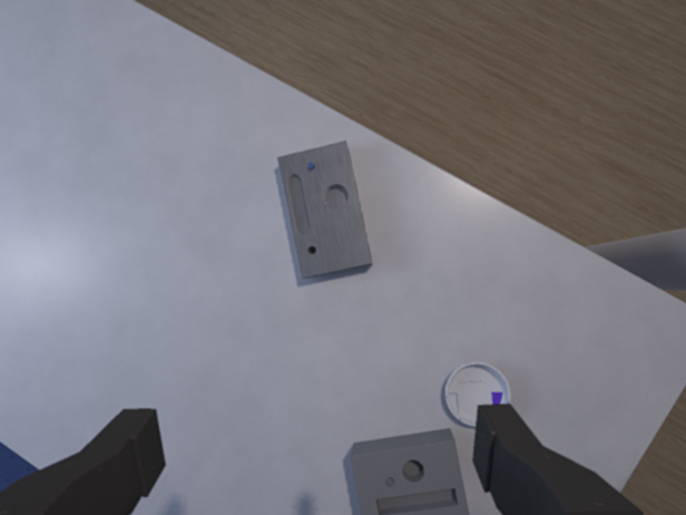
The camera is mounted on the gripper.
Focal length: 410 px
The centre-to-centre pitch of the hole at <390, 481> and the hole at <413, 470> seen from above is 1.1 in.
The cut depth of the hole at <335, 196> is 0.4 in.
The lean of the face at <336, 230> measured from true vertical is 90°.
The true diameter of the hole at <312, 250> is 0.4 in.
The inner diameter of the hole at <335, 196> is 1.2 in.
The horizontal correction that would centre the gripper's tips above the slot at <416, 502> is 7.7 in.
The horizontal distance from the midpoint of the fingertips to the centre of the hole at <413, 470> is 6.4 in.
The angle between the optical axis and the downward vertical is 8°.
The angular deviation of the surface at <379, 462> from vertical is 90°.
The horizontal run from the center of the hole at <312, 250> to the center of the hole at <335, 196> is 2.7 in.
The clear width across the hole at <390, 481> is 0.4 in.
